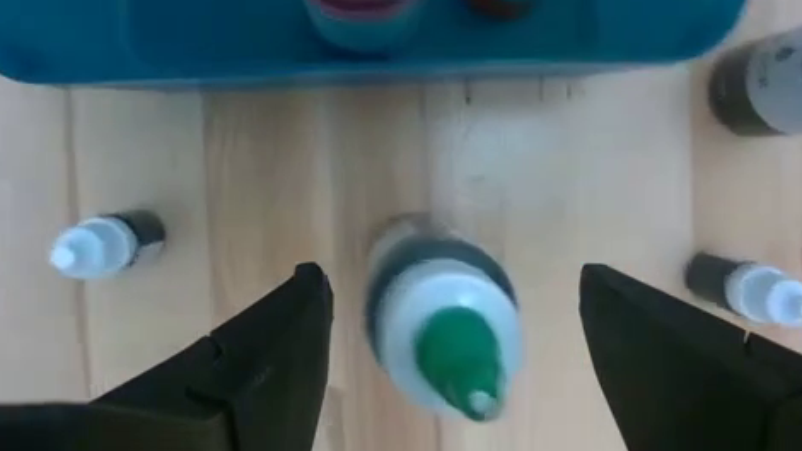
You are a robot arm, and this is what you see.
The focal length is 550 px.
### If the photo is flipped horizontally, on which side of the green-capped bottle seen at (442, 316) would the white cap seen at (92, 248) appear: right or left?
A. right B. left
A. right

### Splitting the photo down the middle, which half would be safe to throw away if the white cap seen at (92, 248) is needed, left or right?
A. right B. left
A. right

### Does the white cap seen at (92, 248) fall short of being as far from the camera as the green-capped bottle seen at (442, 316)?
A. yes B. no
B. no

